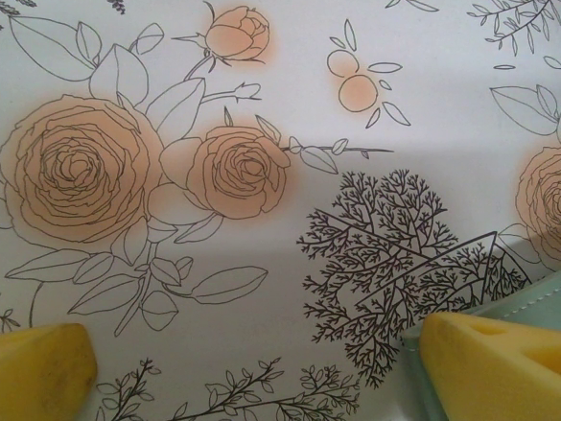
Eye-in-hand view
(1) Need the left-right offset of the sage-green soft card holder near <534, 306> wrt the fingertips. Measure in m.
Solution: right 0.072
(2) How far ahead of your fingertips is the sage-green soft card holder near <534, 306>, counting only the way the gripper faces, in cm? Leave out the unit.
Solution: 0.6
